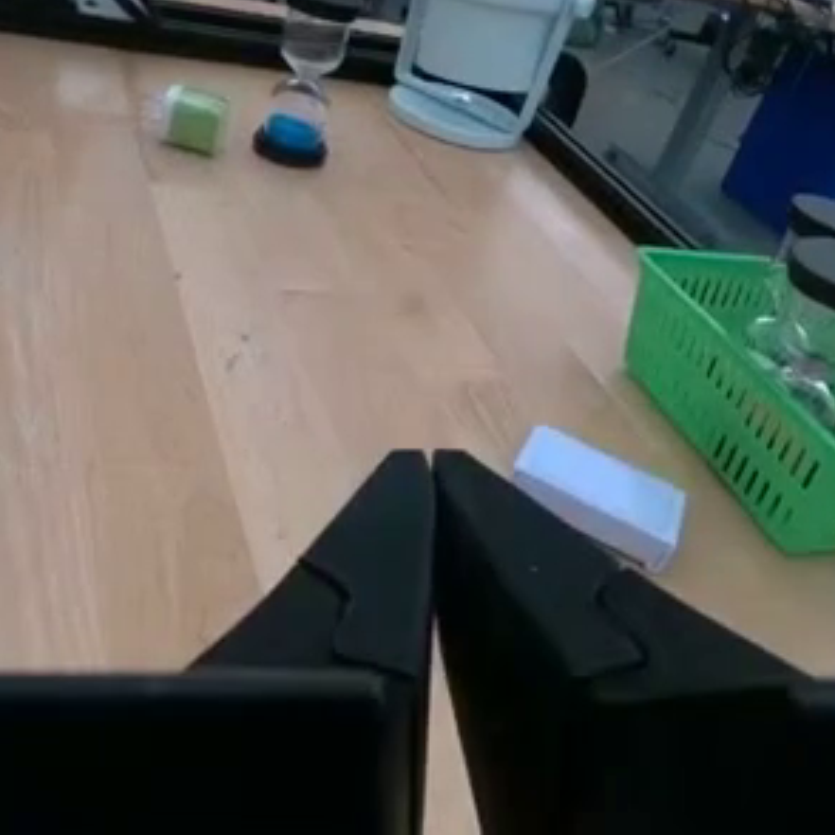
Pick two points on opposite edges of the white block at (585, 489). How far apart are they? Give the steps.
True size ≈ 6.3 cm
Edge pixels: (516, 455), (679, 537)
Size in pixels = √((679 - 516)² + (537 - 455)²) = 182 px
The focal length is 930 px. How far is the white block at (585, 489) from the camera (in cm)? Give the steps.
Depth = focal length · true size / size in pixels = 930 · 6.3 / 182 = 32.2 cm
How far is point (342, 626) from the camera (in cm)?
6.4
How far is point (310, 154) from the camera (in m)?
0.550
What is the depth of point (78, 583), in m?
0.266
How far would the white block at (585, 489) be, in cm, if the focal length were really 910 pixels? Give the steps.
Depth = focal length · true size / size in pixels = 910 · 6.3 / 182 = 31.5 cm
